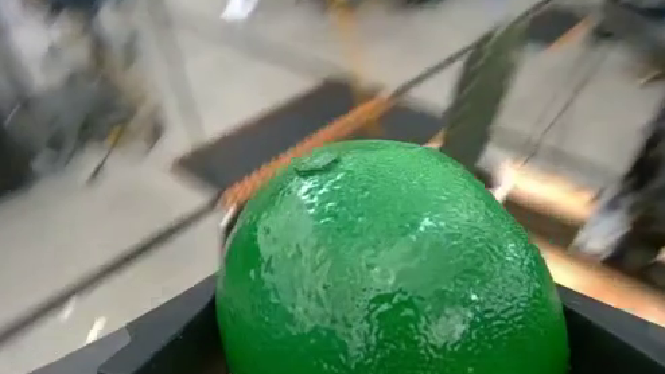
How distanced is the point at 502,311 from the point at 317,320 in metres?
0.029

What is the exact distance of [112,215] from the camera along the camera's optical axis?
6.736 ft

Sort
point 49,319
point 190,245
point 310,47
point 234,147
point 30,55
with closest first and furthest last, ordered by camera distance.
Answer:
1. point 49,319
2. point 190,245
3. point 234,147
4. point 30,55
5. point 310,47

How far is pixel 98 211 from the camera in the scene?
2070 mm

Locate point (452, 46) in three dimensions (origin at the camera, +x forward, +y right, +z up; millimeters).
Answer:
(3781, 1033, 1202)

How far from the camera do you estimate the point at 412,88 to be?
10.337ft

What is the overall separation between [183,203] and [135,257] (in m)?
0.372

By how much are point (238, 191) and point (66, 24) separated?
1.537 metres

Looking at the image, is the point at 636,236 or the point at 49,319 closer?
the point at 636,236

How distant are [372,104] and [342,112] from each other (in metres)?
0.237

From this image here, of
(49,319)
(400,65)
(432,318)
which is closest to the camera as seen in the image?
(432,318)

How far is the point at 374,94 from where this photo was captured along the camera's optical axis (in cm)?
307.5

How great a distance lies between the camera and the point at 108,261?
1819 millimetres

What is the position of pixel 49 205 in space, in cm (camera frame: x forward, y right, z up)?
(210.8, -137.4, -8.9)

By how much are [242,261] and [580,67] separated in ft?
13.210

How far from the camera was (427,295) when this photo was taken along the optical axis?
0.066 metres

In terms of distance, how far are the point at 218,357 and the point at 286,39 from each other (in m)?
4.067

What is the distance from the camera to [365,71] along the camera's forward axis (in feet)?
11.093

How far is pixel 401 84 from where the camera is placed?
10.531 ft

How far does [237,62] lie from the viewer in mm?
3504

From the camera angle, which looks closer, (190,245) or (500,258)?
(500,258)

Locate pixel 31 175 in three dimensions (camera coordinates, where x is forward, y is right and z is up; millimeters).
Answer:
(2250, -1552, 58)

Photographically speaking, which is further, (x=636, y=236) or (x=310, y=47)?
(x=310, y=47)
